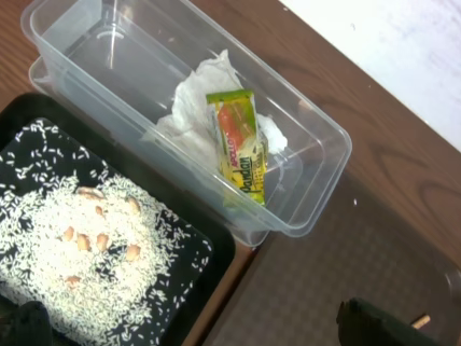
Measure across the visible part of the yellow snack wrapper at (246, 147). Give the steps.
Physical span ~ 5.1 cm
Endpoints: (221, 152), (266, 144)
Apparent span = sqrt((266 - 221)**2 + (152 - 144)**2) = 46 px
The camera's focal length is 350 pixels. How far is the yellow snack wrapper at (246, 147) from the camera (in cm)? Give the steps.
Distance = focal length * physical span / apparent span = 350 * 5.1 / 46 = 38.8 cm
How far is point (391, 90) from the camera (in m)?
0.54
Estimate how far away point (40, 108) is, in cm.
37.7
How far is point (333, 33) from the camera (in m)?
0.52
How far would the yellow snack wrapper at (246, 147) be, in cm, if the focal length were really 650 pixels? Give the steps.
Distance = focal length * physical span / apparent span = 650 * 5.1 / 46 = 72.1 cm
